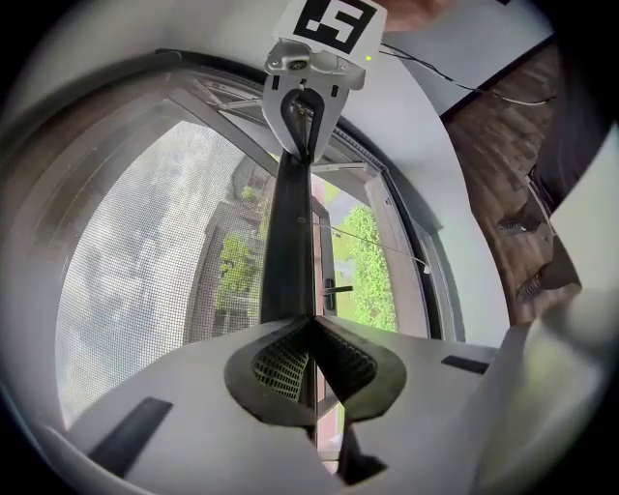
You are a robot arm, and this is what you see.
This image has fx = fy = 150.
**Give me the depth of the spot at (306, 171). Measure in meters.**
0.160 m

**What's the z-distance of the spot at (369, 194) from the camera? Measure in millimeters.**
561 mm

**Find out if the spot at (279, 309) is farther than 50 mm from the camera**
yes

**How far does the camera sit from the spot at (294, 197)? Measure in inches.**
5.7 in

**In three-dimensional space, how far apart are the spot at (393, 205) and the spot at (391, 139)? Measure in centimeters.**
23.8 cm

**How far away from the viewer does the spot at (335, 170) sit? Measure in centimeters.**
51.9 cm

